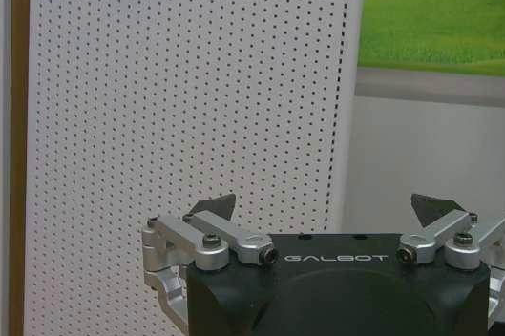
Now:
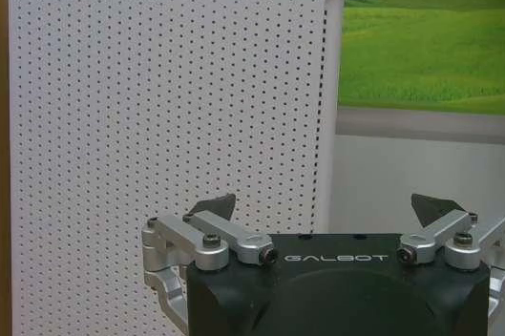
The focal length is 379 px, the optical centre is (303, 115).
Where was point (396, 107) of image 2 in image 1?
[415, 68]
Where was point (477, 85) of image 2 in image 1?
[499, 47]
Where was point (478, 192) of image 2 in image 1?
[498, 158]
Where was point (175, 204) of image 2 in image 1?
[192, 128]
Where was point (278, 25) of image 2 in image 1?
out of view
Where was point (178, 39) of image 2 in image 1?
out of view
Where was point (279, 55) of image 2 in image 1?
out of view
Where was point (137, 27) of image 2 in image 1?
out of view
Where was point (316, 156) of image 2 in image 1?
[338, 79]
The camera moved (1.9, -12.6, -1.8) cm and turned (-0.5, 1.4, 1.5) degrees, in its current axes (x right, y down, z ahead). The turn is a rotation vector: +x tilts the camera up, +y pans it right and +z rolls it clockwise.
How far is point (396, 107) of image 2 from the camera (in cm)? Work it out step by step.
Same point in image 1: (415, 68)
Lens distortion: small
Without the rotation = (415, 68) rotated by (0.5, -1.4, -1.5) degrees = (404, 62)
Disparity in y = 62 - 107 = -45 px
Pixels from centre = 62 - 115 = -53 px
Depth = (focal length × move down - pixels from centre × move ahead) / disparity = (379 × (-12.6) - (-53) × (-1.8)) / (-45) = (-4775.4 - 95.4) / (-45) = -4870.8 / (-45) = 108.2 cm
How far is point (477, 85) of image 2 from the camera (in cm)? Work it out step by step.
Same point in image 1: (499, 47)
Lens distortion: small
Without the rotation = (499, 47) rotated by (0.5, -1.4, -1.5) degrees = (486, 39)
Disparity in y = 39 - 85 = -46 px
Pixels from centre = 39 - 115 = -76 px
Depth = (focal length × move down - pixels from centre × move ahead) / disparity = (379 × (-12.6) - (-76) × (-1.8)) / (-46) = (-4775.4 - 136.8) / (-46) = -4912.2 / (-46) = 106.8 cm
